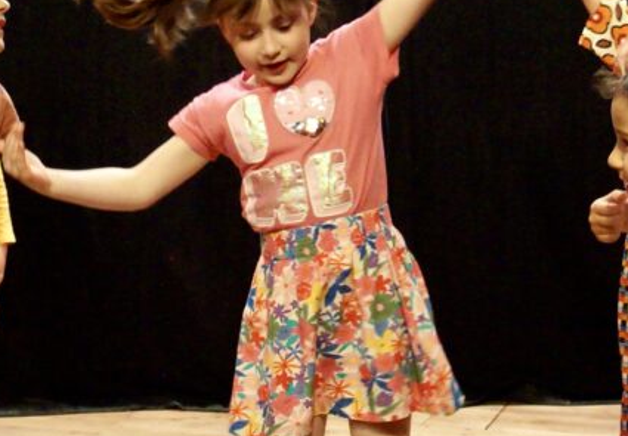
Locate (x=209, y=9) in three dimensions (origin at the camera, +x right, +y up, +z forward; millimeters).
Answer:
(-161, 322, 2337)

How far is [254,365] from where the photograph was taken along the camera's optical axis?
2.40 metres

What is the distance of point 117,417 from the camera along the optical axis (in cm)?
451

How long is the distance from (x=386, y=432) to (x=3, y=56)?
8.56 feet

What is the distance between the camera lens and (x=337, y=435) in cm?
419

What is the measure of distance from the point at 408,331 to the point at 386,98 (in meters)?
2.12

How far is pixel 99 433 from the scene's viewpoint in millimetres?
4297

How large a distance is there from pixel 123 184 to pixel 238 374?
370 mm

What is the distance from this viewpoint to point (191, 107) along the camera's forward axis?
2.45 metres

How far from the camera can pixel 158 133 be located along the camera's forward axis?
15.0ft

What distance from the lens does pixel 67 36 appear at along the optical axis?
15.0 ft

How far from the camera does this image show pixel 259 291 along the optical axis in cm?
241

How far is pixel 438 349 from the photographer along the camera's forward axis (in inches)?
93.8

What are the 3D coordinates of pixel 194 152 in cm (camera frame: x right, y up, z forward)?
(-19, 11, 246)

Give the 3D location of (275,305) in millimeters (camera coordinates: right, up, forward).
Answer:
(-61, -139, 2367)
